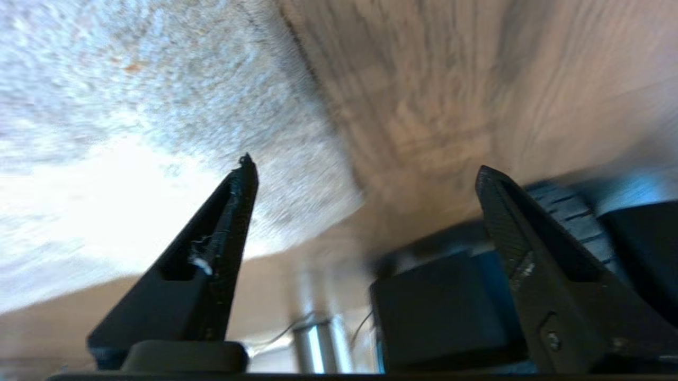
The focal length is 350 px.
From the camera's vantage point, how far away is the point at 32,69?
0.136 m

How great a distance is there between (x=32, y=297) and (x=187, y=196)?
287 millimetres

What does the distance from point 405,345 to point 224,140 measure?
330 mm

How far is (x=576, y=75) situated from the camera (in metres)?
0.254

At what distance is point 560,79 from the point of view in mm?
253

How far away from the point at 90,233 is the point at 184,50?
0.203m

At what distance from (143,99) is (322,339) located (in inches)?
44.72

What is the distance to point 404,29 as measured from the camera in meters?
0.179

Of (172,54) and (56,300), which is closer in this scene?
(172,54)

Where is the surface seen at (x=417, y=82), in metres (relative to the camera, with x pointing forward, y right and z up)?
(0.220, 0.050, 0.075)

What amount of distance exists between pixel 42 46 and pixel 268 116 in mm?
100

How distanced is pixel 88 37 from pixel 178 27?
0.033 m

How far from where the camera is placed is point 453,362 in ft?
1.207

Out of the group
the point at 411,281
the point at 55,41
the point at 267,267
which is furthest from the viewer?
the point at 267,267

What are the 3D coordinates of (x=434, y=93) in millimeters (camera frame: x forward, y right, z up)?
(234, 66, 72)

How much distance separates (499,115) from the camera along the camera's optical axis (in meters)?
0.275

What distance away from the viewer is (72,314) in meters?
0.472

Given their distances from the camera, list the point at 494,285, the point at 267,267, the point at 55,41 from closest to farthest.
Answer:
the point at 55,41 < the point at 494,285 < the point at 267,267

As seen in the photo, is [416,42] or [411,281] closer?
[416,42]

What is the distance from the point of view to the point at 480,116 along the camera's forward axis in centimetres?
27.1

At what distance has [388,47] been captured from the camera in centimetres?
18.7

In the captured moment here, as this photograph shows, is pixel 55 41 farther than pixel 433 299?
No

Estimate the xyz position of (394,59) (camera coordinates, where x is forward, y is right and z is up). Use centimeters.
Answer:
(19.7, 3.2, 8.1)
